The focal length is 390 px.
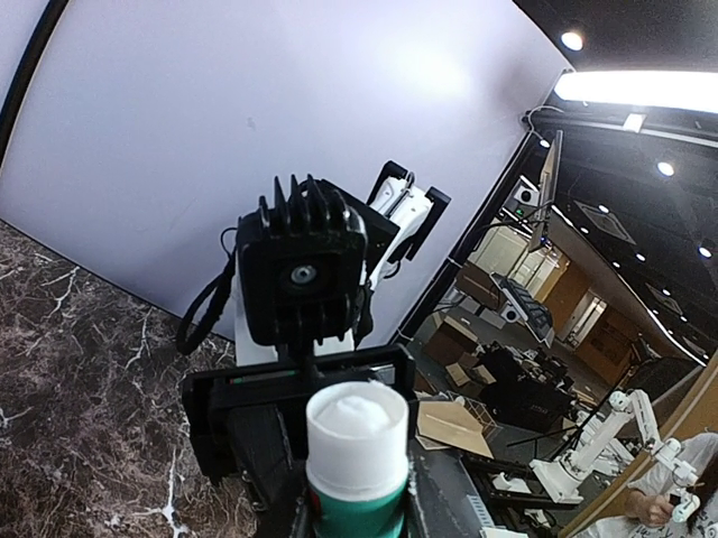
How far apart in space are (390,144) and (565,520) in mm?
2496

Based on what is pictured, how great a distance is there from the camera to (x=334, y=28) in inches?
24.49

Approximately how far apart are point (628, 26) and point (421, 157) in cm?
239.2

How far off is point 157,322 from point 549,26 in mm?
2862

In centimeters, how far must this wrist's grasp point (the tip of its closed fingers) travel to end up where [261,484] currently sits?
3.9

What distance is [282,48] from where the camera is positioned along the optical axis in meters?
0.621

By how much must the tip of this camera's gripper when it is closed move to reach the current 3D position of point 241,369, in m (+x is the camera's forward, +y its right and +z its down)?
(0.068, -0.050, -0.011)

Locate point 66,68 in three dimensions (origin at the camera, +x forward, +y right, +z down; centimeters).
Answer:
(54.6, -56.1, -40.0)

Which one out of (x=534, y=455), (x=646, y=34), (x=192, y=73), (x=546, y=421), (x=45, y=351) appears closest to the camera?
(x=45, y=351)

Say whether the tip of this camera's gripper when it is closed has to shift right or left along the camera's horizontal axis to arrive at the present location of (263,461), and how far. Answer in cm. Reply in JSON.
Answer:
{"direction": "left", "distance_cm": 3.2}

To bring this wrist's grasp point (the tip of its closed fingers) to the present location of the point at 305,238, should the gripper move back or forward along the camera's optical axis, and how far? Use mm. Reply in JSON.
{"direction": "forward", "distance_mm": 18}

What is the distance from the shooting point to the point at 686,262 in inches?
133.79

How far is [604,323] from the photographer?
4.723 metres

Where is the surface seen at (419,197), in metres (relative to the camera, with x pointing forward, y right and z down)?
(0.449, 0.083, -0.087)

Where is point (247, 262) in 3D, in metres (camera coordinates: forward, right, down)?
(0.114, -0.031, -0.002)

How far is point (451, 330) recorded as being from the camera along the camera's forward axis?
3.786 meters

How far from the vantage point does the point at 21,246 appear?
1.791ft

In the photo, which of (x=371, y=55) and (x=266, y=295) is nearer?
(x=266, y=295)

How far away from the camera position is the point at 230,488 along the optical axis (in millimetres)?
429

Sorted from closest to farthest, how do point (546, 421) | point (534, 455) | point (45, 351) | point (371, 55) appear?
point (45, 351) < point (371, 55) < point (534, 455) < point (546, 421)

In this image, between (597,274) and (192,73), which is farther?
(597,274)

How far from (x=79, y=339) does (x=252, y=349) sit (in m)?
0.462

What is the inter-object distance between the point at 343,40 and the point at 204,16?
26.8 centimetres

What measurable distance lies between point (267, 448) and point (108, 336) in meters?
0.545

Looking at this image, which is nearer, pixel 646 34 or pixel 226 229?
pixel 226 229

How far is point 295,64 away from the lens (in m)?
0.636

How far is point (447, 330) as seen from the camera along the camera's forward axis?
12.450 ft
